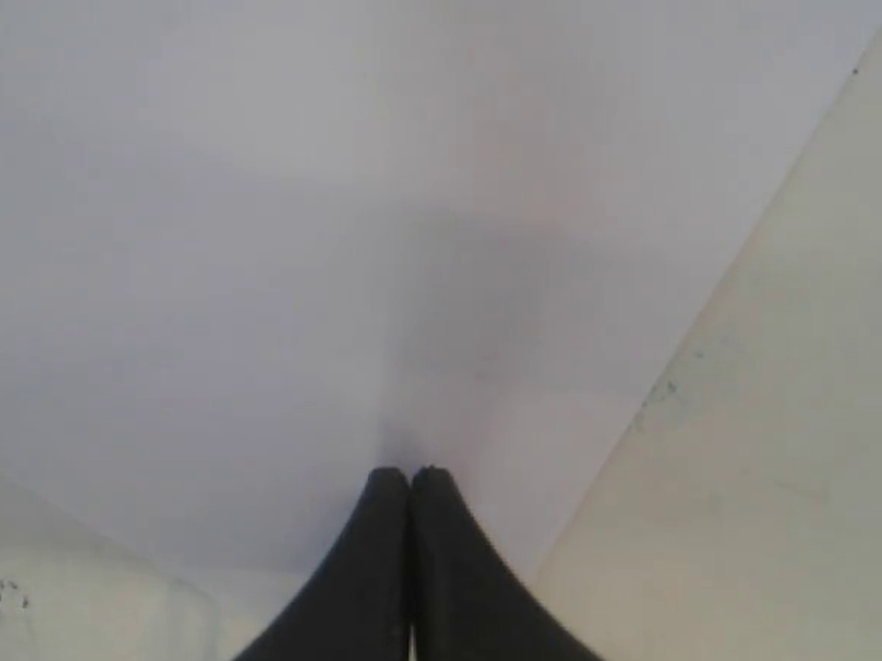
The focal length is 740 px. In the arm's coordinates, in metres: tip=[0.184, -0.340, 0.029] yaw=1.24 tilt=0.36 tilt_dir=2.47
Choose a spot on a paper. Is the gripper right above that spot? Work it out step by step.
Paper: pixel (256, 251)
Where the gripper would land: (401, 508)
Offset right in the picture ~ -0.025 m
Offset up in the picture ~ 0.044 m
Picture right, in the arm's axes = (cos(yaw), sin(yaw)) = (cos(1.24), sin(1.24)) = (0.325, 0.946)
Picture up, in the arm's axes = (-sin(yaw), cos(yaw)) = (-0.946, 0.325)
Move = offset right * picture right + offset up * picture up = -0.025 * (0.325, 0.946) + 0.044 * (-0.946, 0.325) = (-0.050, -0.009) m
New position = tip + move = (0.184, -0.340) + (-0.050, -0.009) = (0.134, -0.349) m
Distance to move = sqrt((-0.050)**2 + (-0.009)**2) = 0.051 m
Lined up (within 0.02 m)? 0.051 >= 0.02, so no
